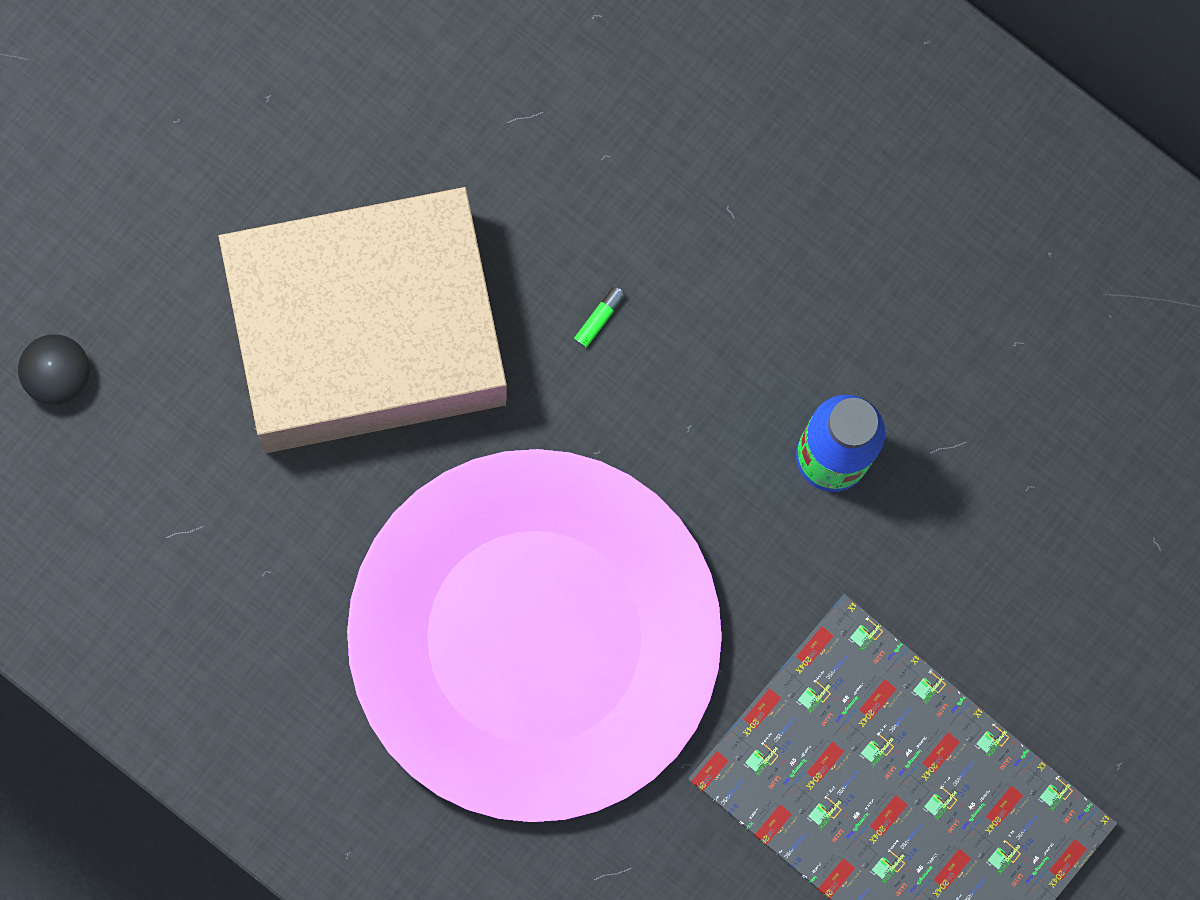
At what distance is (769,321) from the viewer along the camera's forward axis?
2381mm

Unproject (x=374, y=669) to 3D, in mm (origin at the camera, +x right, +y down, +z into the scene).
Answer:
(-146, 142, 2321)

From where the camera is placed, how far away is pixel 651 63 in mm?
2406

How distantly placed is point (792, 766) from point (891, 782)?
6.5 centimetres

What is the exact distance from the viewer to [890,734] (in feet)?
7.642

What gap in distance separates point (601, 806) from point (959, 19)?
583mm

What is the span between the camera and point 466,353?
2292 mm

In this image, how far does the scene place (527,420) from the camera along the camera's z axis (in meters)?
2.366

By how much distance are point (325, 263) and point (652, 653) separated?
33.0 centimetres

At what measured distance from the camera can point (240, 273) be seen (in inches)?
90.38

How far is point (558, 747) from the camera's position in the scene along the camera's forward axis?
232.8 cm

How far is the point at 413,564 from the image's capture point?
2.338m

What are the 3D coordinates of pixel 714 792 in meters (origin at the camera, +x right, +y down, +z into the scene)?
(0.074, 0.221, 2.320)

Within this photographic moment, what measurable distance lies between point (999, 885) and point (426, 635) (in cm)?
40.4
